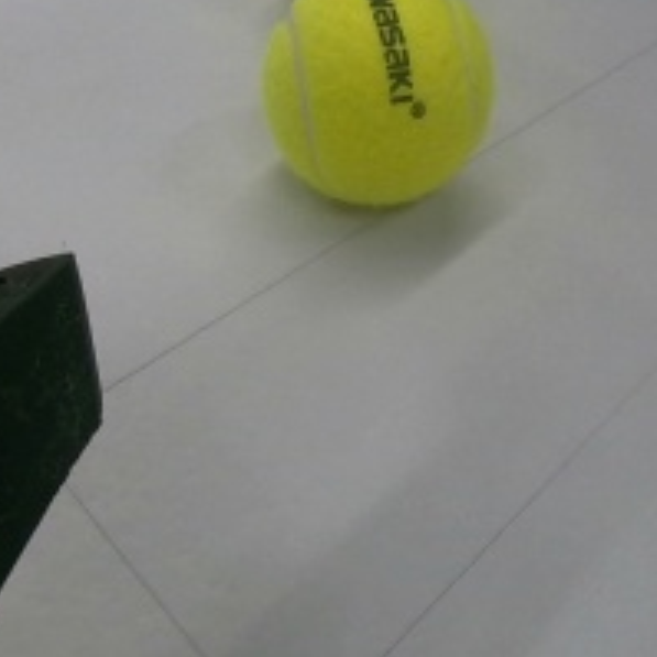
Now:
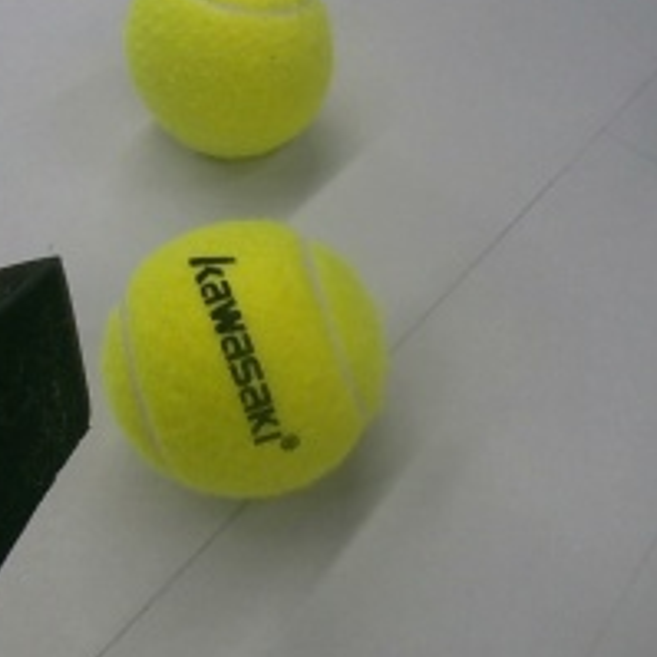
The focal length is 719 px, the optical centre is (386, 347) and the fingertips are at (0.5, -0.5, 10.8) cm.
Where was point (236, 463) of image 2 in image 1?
[372, 124]
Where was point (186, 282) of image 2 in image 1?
out of view
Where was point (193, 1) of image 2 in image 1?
out of view
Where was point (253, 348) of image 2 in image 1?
[398, 20]
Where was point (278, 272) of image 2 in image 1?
out of view
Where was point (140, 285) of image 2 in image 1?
out of view
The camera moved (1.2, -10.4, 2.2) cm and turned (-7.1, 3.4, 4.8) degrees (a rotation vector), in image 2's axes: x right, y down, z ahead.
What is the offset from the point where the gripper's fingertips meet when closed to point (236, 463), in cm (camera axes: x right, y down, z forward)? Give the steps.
Same point in image 1: (372, 124)
Lens distortion: small
Without the rotation = (372, 124) rotated by (7.1, -3.4, -4.8) degrees = (304, 25)
Shift in y = 25 − 463 = -438 px
Pixels from centre = 25 − 347 = -322 px
Depth = (focal length × move down − pixels from centre × move ahead) / shift = (719 × (-10.4) − (-322) × 2.2) / (-438) = (-7477.6 − (-708.4)) / (-438) = -6769.2 / (-438) = 15.5 cm
Right of the camera = (x − centre x) × depth / focal length = (236 − 386) × 15.5 / 719 = -3.2 cm
Down from the camera = (y − centre y) × depth / focal length = (463 − 347) × 15.5 / 719 = 2.5 cm
From the fingertips = (right, down, depth) − fingertips = (-3.2, 2.5, 15.5) − (0.5, -0.5, 10.8) = (-3.7, 3.0, 4.7) cm
Between the fingers? no
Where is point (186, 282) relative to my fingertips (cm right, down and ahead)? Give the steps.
Same point in image 1: out of view, so can't triangulate
Depth ≈ 15.0 cm
Right of the camera = (x − centre x) × depth / focal length = (186 − 386) × 15.0 / 719 = -4.2 cm
Down from the camera = (y − centre y) × depth / focal length = (282 − 347) × 15.0 / 719 = -1.4 cm
From the fingertips = (right, down, depth) − fingertips = (-4.2, -1.4, 15.0) − (0.5, -0.5, 10.8) = (-4.7, -0.9, 4.2) cm
Between the fingers? no
